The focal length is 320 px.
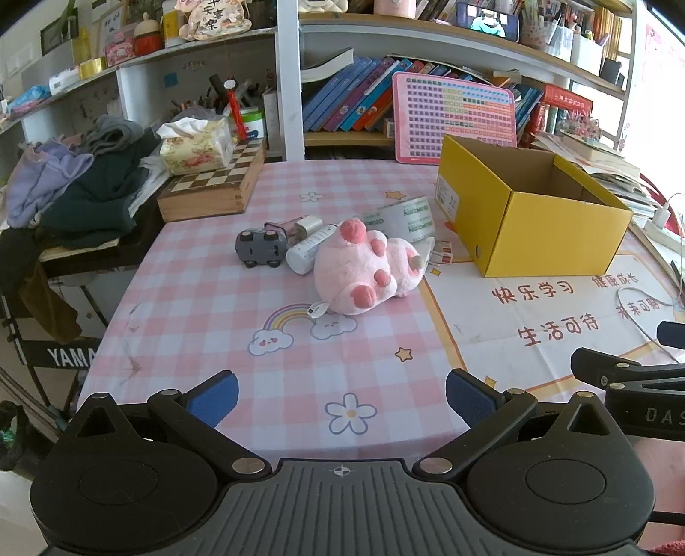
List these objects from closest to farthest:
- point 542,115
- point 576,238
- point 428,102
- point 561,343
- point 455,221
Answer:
point 561,343 < point 576,238 < point 455,221 < point 428,102 < point 542,115

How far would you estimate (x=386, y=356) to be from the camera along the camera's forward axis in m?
0.286

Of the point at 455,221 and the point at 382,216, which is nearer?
the point at 382,216

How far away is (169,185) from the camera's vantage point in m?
0.467

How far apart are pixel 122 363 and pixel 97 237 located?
0.269m

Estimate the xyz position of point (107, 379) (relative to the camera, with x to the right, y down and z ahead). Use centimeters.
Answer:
(-23.9, 8.5, 25.2)

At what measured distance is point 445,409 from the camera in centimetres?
24.6

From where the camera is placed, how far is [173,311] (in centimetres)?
32.4

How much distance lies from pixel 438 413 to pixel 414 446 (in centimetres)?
3.6

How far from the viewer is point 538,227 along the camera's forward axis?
31.7 cm

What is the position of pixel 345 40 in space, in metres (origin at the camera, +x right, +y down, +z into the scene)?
(0.005, -0.697, 0.670)

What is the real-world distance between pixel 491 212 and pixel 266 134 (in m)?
0.569

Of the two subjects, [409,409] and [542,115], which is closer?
[409,409]

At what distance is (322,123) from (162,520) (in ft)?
2.549

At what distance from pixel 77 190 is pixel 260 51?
2.023 feet

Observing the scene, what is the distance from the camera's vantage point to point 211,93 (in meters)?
0.703

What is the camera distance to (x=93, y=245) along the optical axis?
1.298 feet

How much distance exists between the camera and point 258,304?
0.333m

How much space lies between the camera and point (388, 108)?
0.645 m

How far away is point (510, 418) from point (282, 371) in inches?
8.85

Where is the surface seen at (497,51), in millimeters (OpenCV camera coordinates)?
(401, -636, 579)

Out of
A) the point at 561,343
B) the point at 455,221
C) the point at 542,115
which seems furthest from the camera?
the point at 542,115

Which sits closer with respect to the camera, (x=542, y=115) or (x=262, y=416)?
(x=262, y=416)
